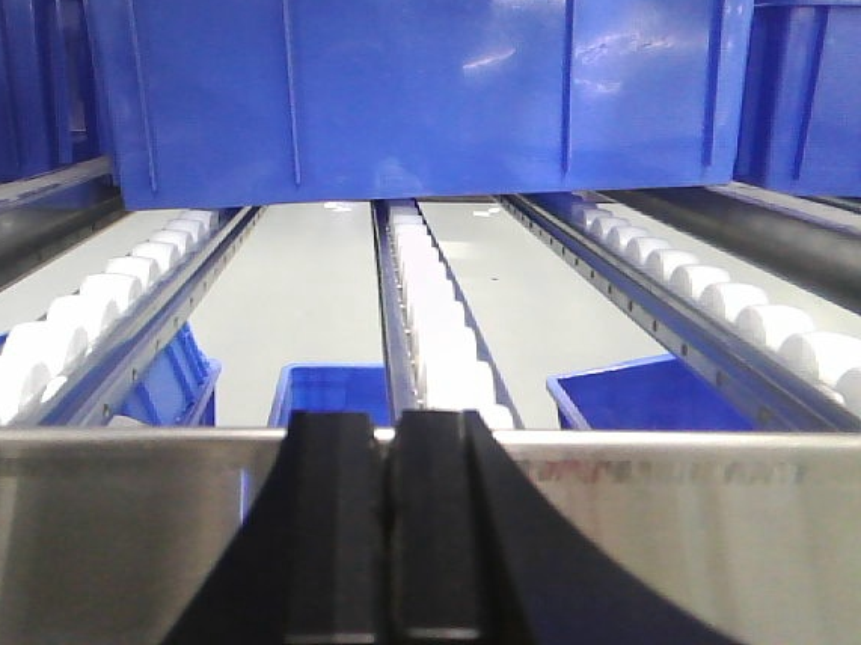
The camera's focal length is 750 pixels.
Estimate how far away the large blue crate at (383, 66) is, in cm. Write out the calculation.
Actual size ≈ 42.9 cm
Edge pixels: (105, 79), (745, 50)
Size in pixels = √((745 - 105)² + (79 - 50)²) = 641 px
Depth = focal length × actual size / size in pixels = 750 × 42.9 / 641 = 50.2 cm
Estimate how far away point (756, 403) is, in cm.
31.0
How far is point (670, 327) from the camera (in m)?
0.394
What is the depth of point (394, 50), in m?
0.502
